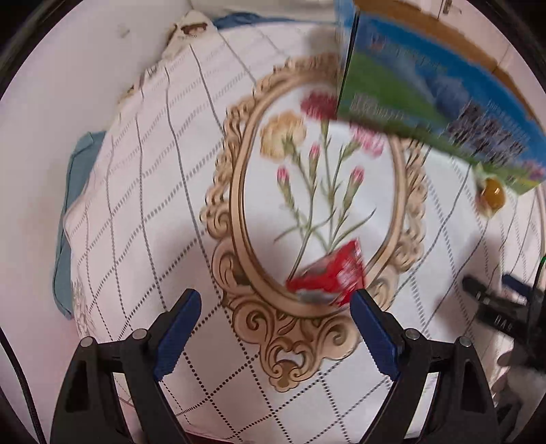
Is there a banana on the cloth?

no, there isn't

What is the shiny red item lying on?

a patterned cloth

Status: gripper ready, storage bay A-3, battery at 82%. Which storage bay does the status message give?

The status message gives storage bay A-3.

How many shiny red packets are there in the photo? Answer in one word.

One

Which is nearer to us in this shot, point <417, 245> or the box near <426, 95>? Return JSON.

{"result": "box near <426, 95>"}

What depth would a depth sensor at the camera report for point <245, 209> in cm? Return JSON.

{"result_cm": 18.6}

